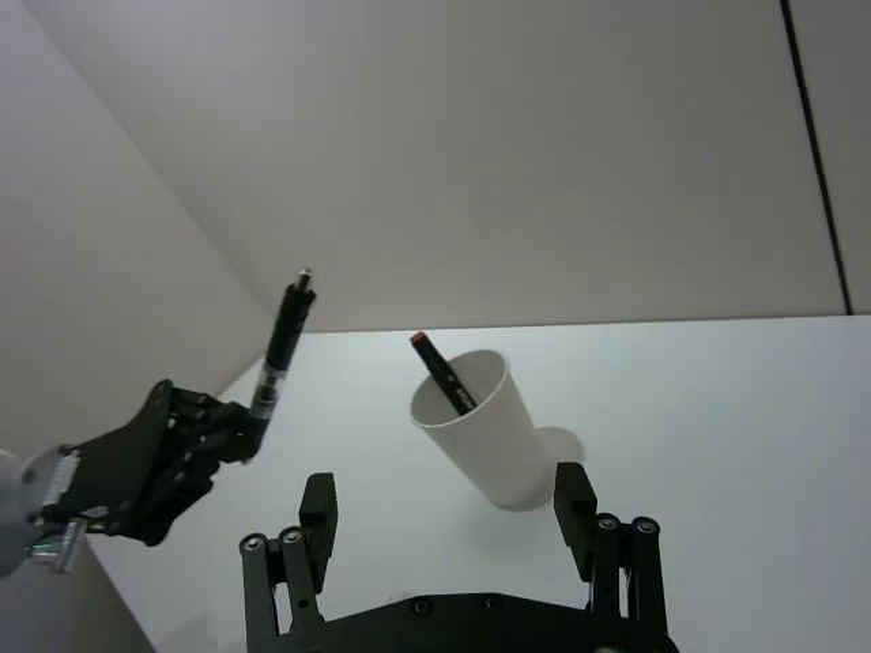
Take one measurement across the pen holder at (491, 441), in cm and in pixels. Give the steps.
Real size ≈ 7.0 cm
Edges: (446, 455), (528, 417)
Apparent size = sqrt((528 - 446)^2 + (455 - 417)^2) = 90 px
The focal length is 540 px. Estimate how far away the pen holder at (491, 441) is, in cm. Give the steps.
Distance from the camera = focal length * real size / apparent size = 540 * 7.0 / 90 = 42.0 cm
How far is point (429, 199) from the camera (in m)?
0.630
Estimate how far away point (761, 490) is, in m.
0.354
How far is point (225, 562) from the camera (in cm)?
62.0
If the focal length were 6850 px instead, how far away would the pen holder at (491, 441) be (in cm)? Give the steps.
Distance from the camera = focal length * real size / apparent size = 6850 * 7.0 / 90 = 532.8 cm
